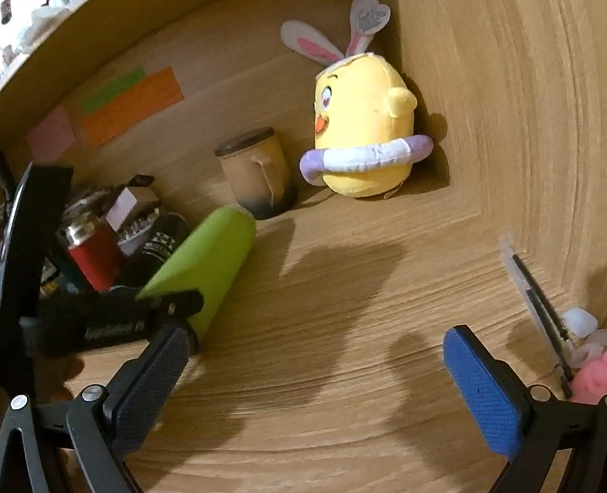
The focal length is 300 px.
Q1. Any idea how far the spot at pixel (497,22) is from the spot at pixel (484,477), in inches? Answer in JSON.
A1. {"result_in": 10.0}

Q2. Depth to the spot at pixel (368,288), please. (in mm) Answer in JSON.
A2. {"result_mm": 236}

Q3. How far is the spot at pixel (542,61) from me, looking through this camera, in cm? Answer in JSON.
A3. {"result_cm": 10.4}

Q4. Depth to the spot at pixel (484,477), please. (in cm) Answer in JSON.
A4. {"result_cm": 8.9}

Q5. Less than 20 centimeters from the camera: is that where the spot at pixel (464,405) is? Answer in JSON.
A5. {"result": true}

